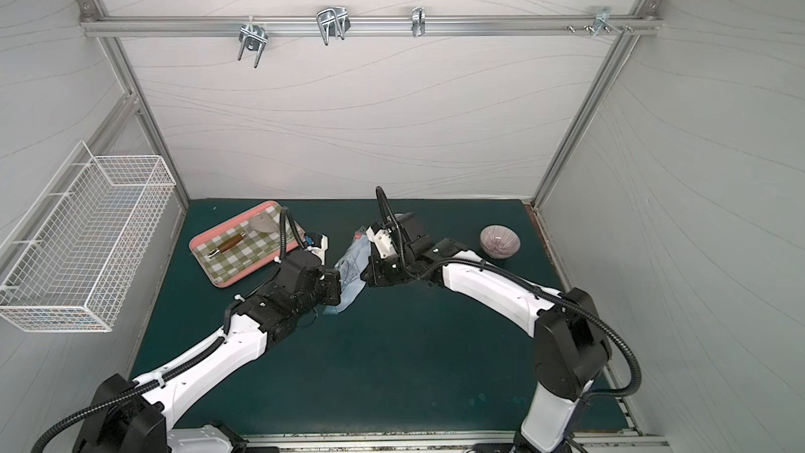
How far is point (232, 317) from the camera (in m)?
0.566
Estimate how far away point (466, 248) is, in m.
0.648
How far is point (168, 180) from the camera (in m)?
0.797
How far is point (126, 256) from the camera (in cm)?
64.6
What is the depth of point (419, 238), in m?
0.702
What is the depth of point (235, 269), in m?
1.054
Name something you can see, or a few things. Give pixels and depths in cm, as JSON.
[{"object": "white wire basket", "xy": [103, 213], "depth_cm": 77.0}, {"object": "striped ceramic bowl", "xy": [499, 241], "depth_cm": 111.6}, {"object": "wooden handled spatula", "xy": [262, 221], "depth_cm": 115.7}]
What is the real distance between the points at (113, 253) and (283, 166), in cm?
62.6
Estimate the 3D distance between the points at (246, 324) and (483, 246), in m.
0.752
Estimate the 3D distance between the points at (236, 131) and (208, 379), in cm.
76.6
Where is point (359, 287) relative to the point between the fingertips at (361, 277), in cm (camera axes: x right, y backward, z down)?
-0.5, 1.1, 2.4
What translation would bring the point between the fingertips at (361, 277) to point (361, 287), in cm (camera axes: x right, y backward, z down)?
-0.1, 2.4, 2.2
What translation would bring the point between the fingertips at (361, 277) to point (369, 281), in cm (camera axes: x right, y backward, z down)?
1.4, 9.5, -0.2
